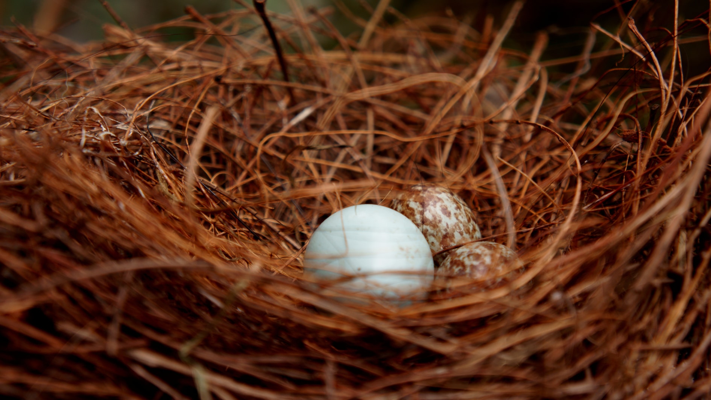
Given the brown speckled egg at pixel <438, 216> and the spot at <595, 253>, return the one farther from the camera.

brown speckled egg at pixel <438, 216>

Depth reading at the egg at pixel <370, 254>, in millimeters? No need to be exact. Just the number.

90

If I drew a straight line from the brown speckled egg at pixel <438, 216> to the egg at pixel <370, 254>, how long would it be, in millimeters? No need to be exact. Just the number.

24

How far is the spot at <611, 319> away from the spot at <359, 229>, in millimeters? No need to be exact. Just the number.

46

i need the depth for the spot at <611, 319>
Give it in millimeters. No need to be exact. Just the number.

76

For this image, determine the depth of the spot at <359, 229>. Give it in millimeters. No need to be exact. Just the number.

94

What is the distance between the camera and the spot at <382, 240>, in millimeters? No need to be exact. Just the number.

92

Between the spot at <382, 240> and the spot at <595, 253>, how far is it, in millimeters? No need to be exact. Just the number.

37

